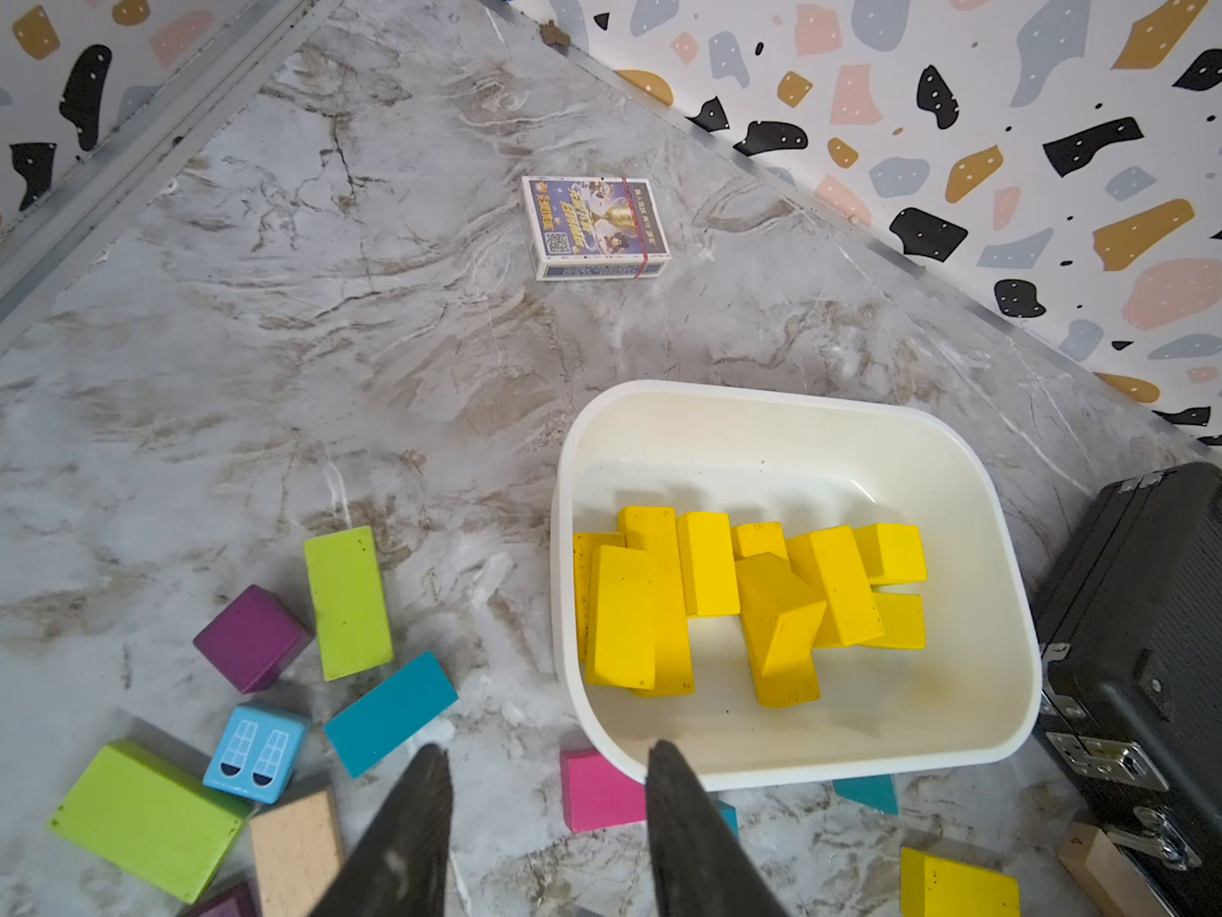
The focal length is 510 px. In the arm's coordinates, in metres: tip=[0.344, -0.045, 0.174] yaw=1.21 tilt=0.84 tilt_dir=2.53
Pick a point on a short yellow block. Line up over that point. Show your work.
Short yellow block: at (893, 558)
Going straight down, the gripper lands at: (460, 710)
Gap right in the image ≈ 0.227 m
Gap up in the image ≈ 0.070 m
Image right, in the arm's axes = (cos(yaw), sin(yaw)) = (cos(1.21), sin(1.21)) = (0.353, 0.936)
Image up, in the arm's axes = (-sin(yaw), cos(yaw)) = (-0.936, 0.353)
Move = gap right × image right + gap up × image up = 0.227 × (0.353, 0.936) + 0.070 × (-0.936, 0.353) = (0.015, 0.237) m
Goal = tip + move = (0.344, -0.045) + (0.015, 0.237) = (0.359, 0.192) m
Distance to move = √(0.015² + 0.237²) = 0.237 m
Lined up before the move (within 0.02 m)? 0.237 ≥ 0.02, so no
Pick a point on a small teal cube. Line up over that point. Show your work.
Small teal cube: at (251, 766)
Going straight down, the gripper lands at: (460, 710)
Gap right in the image ≈ -0.082 m
Gap up in the image ≈ -0.017 m
Image right, in the arm's axes = (cos(yaw), sin(yaw)) = (cos(1.21), sin(1.21)) = (0.353, 0.936)
Image up, in the arm's axes = (-sin(yaw), cos(yaw)) = (-0.936, 0.353)
Move = gap right × image right + gap up × image up = -0.082 × (0.353, 0.936) + (-0.017) × (-0.936, 0.353) = (-0.013, -0.083) m
Goal = tip + move = (0.344, -0.045) + (-0.013, -0.083) = (0.331, -0.128) m
Distance to move = √((-0.013)² + (-0.083)²) = 0.084 m
Lined up before the move (within 0.02 m)? 0.084 ≥ 0.02, so no
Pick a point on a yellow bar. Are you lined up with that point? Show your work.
Yellow bar: at (648, 523)
Going straight down, the gripper lands at: (460, 710)
Gap right in the image ≈ 0.090 m
Gap up in the image ≈ 0.083 m
Image right, in the arm's axes = (cos(yaw), sin(yaw)) = (cos(1.21), sin(1.21)) = (0.353, 0.936)
Image up, in the arm's axes = (-sin(yaw), cos(yaw)) = (-0.936, 0.353)
Move = gap right × image right + gap up × image up = 0.090 × (0.353, 0.936) + 0.083 × (-0.936, 0.353) = (-0.046, 0.114) m
Goal = tip + move = (0.344, -0.045) + (-0.046, 0.114) = (0.298, 0.069) m
Distance to move = √((-0.046)² + 0.114²) = 0.123 m
Lined up (within 0.02 m)? 0.123 ≥ 0.02, so no
